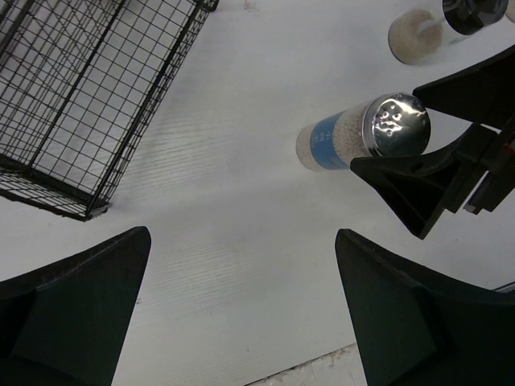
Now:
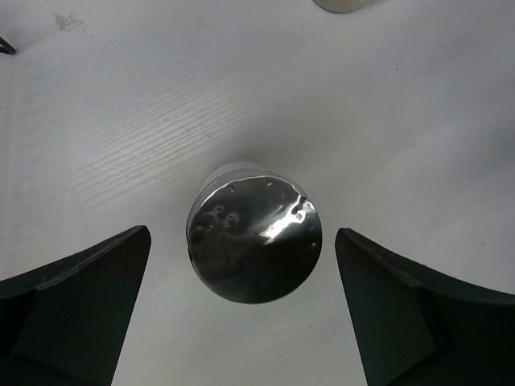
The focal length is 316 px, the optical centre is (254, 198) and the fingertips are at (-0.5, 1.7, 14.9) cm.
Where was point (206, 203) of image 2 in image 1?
[381, 106]
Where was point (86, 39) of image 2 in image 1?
[257, 20]
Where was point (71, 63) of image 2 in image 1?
[243, 30]
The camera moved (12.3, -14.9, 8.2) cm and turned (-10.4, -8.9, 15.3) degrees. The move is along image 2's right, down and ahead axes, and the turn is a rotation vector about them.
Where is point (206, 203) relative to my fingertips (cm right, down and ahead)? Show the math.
In image 1: (381, 106)
Lens distortion: small
With the camera's turn undone = (381, 106) rotated by (10.4, 8.9, -15.3) degrees = (413, -14)
Parallax in y = -14 − 203 = -217 px
Pixels from centre = -14 − 198 = -212 px
Depth = (focal length × move down − pixels from centre × move ahead) ÷ parallax = (316 × (-14.9) − (-212) × 8.2) ÷ (-217) = (-4708.4 − (-1738.4)) ÷ (-217) = -2970 ÷ (-217) = 13.7 cm
Right of the camera = (x − centre x) × depth ÷ focal length = (206 − 254) × 13.7 ÷ 316 = -2.1 cm
Down from the camera = (y − centre y) × depth ÷ focal length = (203 − 198) × 13.7 ÷ 316 = 0.2 cm
From the fingertips = (right, down, depth) − fingertips = (-2.1, 0.2, 13.7) − (-0.5, 1.7, 14.9) = (-1.6, -1.5, -1.2) cm
If I closed now, would that point be between the fingertips? no
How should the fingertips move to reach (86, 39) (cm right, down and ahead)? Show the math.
In image 1: (257, 20)
Lens distortion: small
With the camera's turn undone = (257, 20) rotated by (10.4, 8.9, -15.3) degrees = (248, -65)
Parallax in x = 248 − 86 = 162 px
Pixels from centre = 248 − 254 = -6 px
Depth = (focal length × move right − pixels from centre × move ahead) ÷ parallax = (316 × 12.3 − (-6) × 8.2) ÷ 162 = (3886.8 − (-49.2)) ÷ 162 = 3936 ÷ 162 = 24.3 cm
Right of the camera ≈ -13.1 cm
Down from the camera ≈ -12.4 cm
From the fingertips = (right, down, depth) − fingertips = (-13.1, -12.4, 24.3) − (-0.5, 1.7, 14.9) = (-12.6, -14.1, 9.4) cm
If I closed now, would that point be between the fingertips? no
